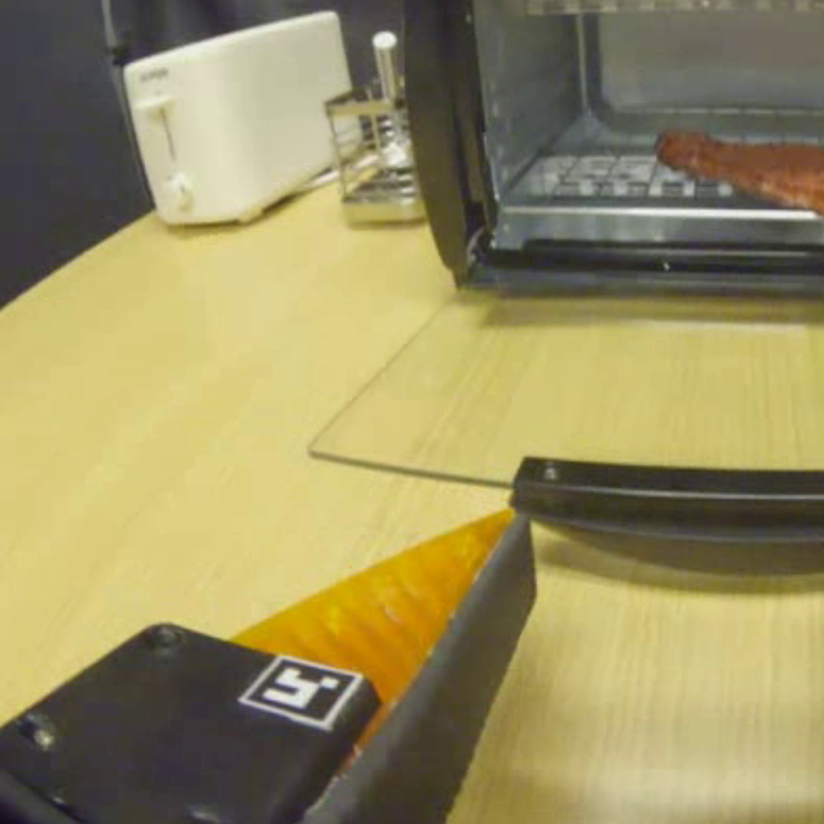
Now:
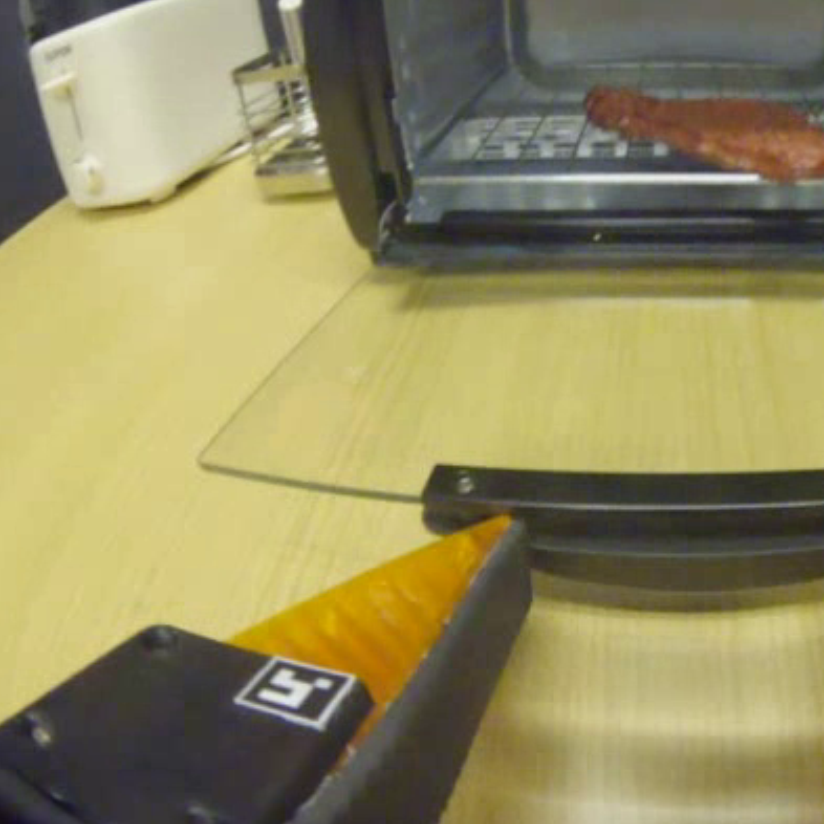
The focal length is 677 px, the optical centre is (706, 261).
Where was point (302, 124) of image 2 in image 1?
[389, 156]
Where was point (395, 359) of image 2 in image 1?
[476, 372]
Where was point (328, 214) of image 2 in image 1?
[414, 240]
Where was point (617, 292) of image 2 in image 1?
[684, 317]
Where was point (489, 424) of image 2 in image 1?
[561, 431]
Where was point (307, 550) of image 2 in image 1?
[387, 531]
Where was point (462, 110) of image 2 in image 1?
[542, 148]
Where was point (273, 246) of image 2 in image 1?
[359, 268]
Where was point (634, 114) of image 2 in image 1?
[701, 155]
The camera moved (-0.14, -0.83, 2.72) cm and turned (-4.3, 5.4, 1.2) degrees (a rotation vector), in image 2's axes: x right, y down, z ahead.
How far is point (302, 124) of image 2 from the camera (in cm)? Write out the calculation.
Match in image 1: (389, 156)
Lens distortion: too large to triangulate
Depth by eye ≈ 42.6 cm
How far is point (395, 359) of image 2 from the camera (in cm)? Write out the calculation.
Match in image 1: (476, 372)
Lens distortion: too large to triangulate
Depth by eye ≈ 24.6 cm
